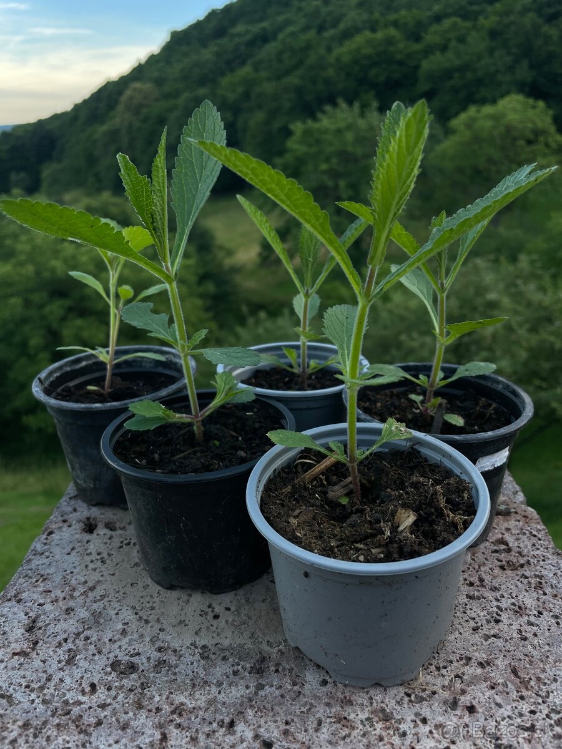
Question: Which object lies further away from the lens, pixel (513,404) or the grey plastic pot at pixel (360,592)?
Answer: Of the pair pixel (513,404) and the grey plastic pot at pixel (360,592), the one farther out is pixel (513,404).

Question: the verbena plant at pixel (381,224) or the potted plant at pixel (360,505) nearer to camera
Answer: Of the verbena plant at pixel (381,224) and the potted plant at pixel (360,505), the one in front from the camera's view is the verbena plant.

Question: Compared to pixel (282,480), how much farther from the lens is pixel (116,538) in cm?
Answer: The offset in depth of pixel (116,538) relative to pixel (282,480) is 9.1 centimetres.

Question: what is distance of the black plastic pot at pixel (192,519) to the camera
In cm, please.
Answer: The camera's distance to the black plastic pot at pixel (192,519) comes out to 39.7 centimetres.

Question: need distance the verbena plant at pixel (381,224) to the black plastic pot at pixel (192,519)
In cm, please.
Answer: The distance separating the verbena plant at pixel (381,224) and the black plastic pot at pixel (192,519) is roughly 19.7 centimetres.

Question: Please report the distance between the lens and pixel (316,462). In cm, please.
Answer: From the lens, pixel (316,462) is about 40.5 centimetres away.

